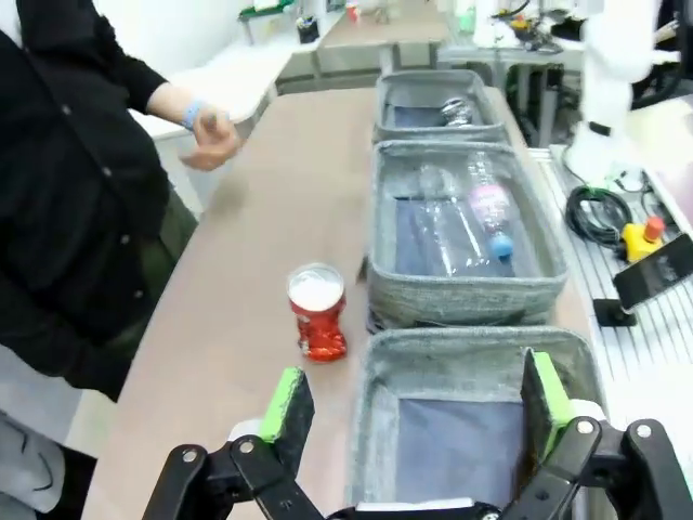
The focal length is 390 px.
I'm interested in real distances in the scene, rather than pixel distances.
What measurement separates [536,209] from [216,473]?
492mm

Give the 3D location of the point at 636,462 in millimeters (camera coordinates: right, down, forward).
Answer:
(77, 52, 75)

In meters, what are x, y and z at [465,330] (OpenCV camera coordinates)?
(0.110, 0.060, 0.352)

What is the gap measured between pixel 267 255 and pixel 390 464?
35.3 cm

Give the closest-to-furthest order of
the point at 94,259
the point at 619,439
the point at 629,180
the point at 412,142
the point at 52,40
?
the point at 619,439 → the point at 52,40 → the point at 94,259 → the point at 412,142 → the point at 629,180

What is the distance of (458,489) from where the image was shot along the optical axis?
0.320m

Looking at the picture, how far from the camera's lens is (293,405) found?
128 millimetres

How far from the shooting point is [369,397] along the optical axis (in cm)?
36.8

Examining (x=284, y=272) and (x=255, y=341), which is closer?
(x=255, y=341)

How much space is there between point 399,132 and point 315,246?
0.239 metres

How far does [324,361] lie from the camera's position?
445mm

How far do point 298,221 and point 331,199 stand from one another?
0.071m

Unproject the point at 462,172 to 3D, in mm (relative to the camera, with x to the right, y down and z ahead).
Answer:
(185, -149, 596)

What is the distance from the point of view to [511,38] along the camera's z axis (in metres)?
1.469

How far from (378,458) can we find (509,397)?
0.491 feet

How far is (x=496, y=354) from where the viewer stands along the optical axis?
369 mm

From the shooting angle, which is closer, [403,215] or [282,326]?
[282,326]

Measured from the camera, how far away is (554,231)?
1.386 feet

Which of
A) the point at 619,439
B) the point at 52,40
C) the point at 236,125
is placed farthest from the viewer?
the point at 236,125

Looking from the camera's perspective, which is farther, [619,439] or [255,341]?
[255,341]

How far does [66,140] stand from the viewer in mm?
385

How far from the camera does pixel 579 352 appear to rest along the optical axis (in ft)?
1.079

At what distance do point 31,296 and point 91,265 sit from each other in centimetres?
9.8
